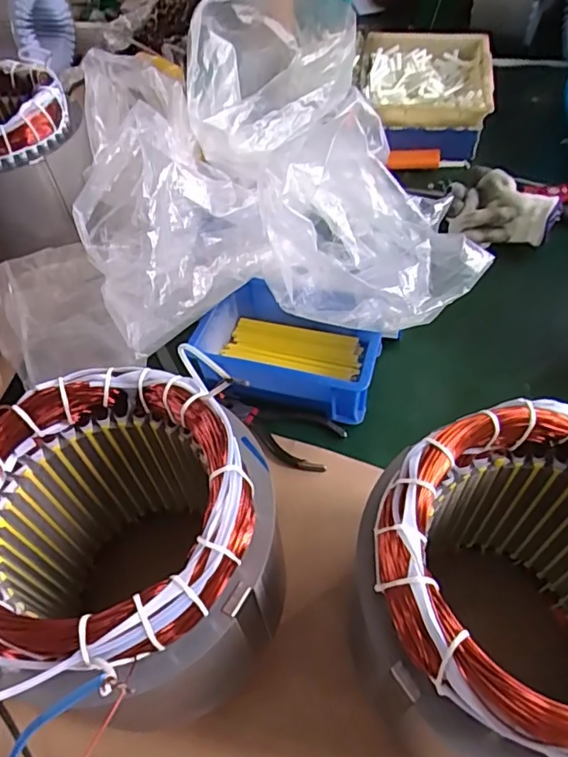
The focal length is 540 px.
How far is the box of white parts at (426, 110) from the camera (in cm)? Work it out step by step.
Opposite edges: (359, 80), (494, 80)
True size ≈ 16.7 cm
Apparent size = 494 - 359 = 135 px
Depth = focal length × true size / apparent size = 540 × 16.7 / 135 = 66.8 cm
